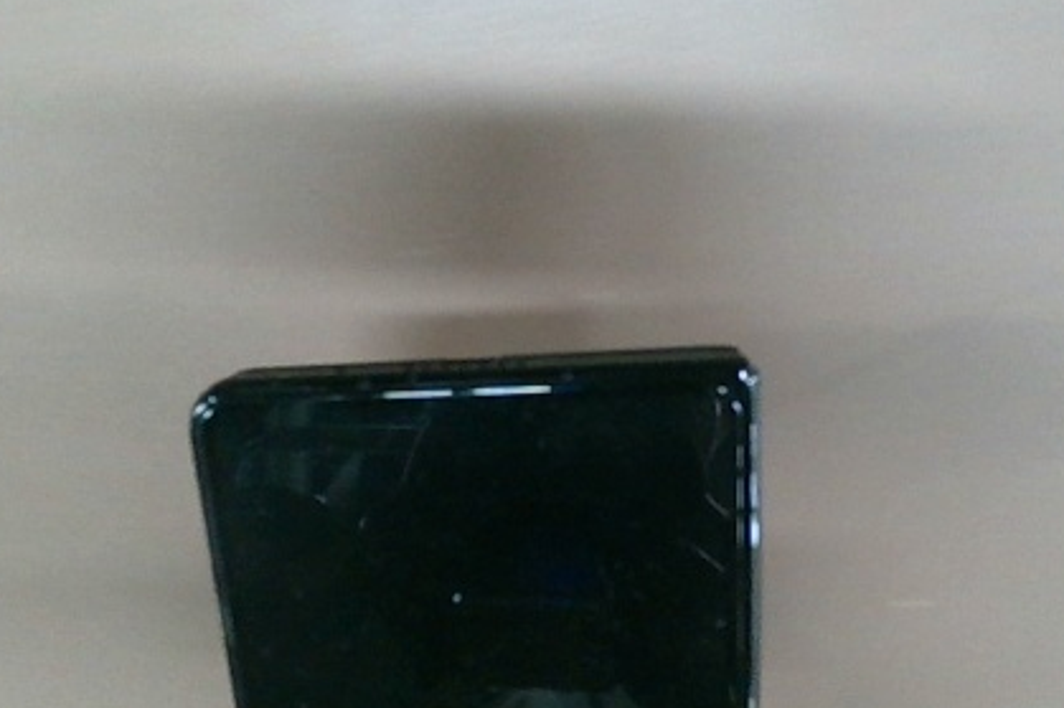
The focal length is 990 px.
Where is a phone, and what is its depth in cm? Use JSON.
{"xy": [486, 562], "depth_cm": 12.6}
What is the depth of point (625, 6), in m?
0.182
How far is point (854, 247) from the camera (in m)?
0.198
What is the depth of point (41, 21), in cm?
18.2
